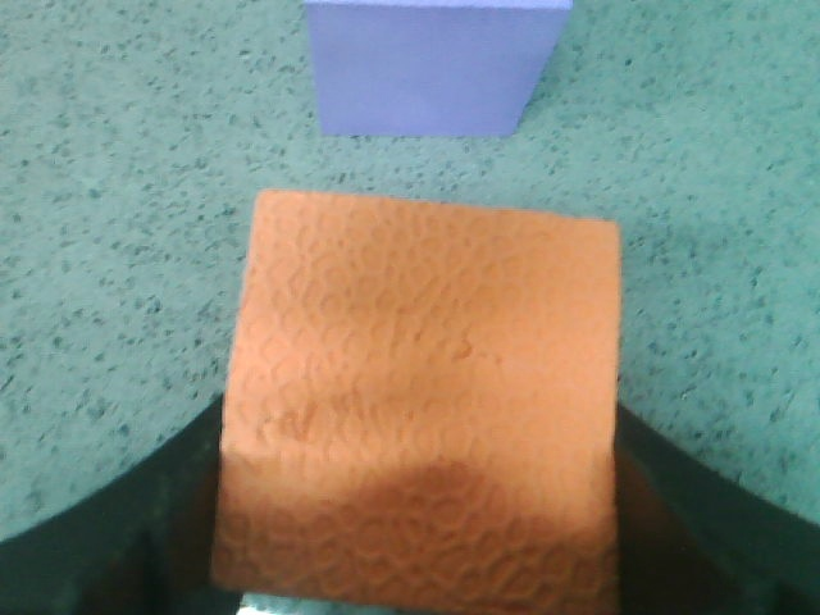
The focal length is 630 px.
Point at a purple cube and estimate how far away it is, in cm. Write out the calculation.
Pixel: (402, 67)
Endpoints: (314, 67), (542, 67)
Apparent size = 542 - 314 = 228 px
Physical size: about 5.9 cm
Distance = focal length * physical size / apparent size = 630 * 5.9 / 228 = 16.3 cm
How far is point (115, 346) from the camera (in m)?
0.174
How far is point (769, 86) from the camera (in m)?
0.211
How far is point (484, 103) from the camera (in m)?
0.180
